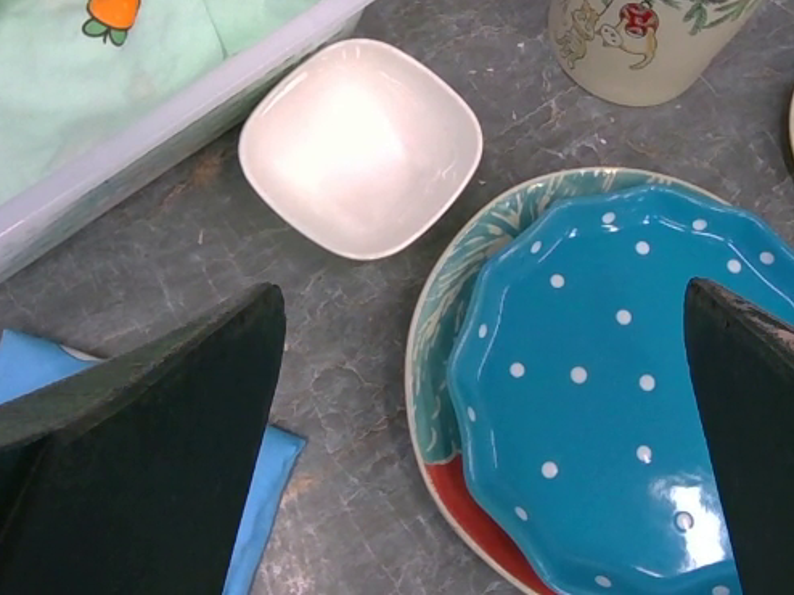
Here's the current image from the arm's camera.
Assuming x increases rightward, does the blue cloth at (31, 362) have a larger x-coordinate than the image's centre pixel?
Options: no | yes
Answer: no
To blur out the part of the blue cloth at (31, 362) for privacy, which half of the image can stay sharp, left or right?
Options: right | left
Answer: right
